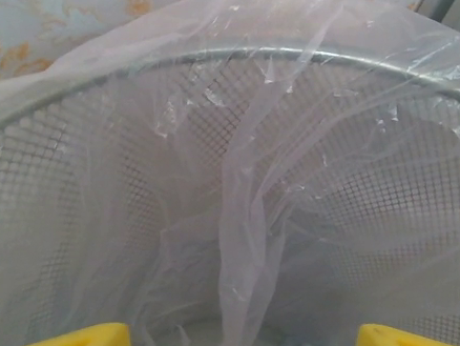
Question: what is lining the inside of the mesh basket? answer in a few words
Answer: a clear plastic bag

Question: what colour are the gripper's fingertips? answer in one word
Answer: yellow

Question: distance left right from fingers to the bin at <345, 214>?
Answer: Right: 51 millimeters

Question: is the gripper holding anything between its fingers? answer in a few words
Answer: no, nothing held

